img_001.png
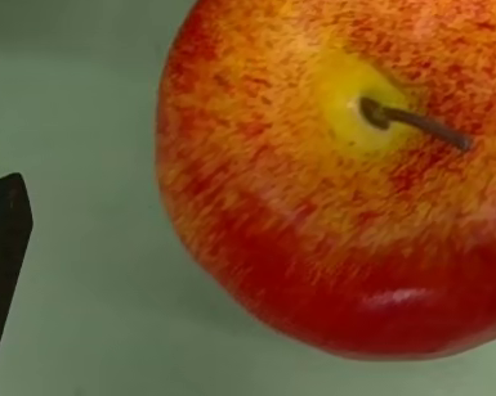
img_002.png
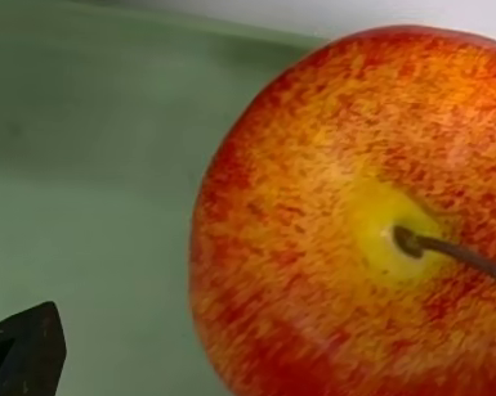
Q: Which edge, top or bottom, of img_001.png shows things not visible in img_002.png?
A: Bottom.
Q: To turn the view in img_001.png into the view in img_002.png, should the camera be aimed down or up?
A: Up.
